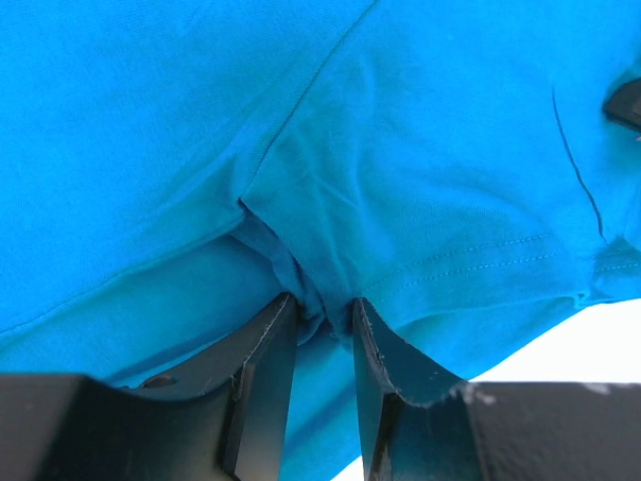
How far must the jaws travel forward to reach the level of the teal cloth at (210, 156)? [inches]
0.7
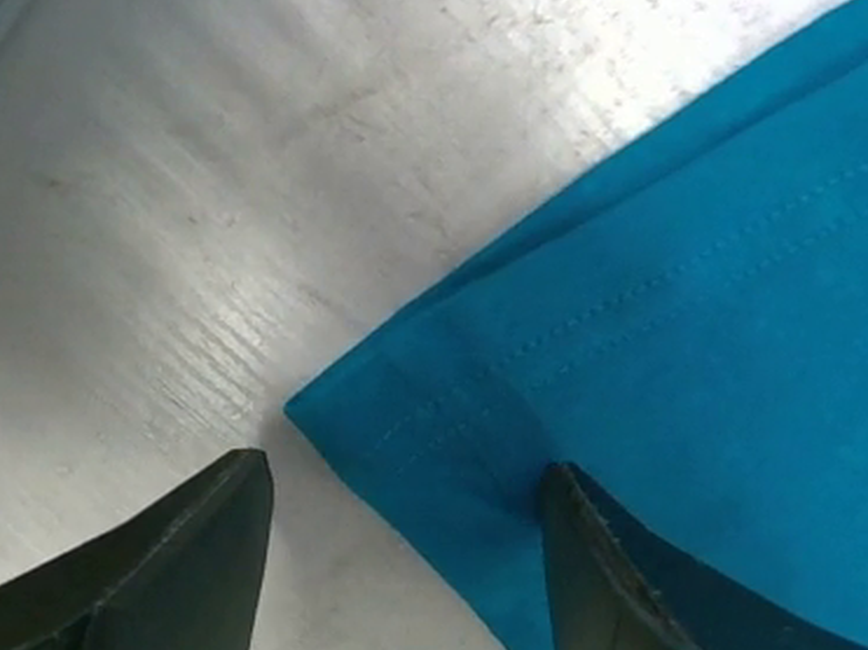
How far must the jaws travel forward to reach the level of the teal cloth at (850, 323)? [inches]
0.6
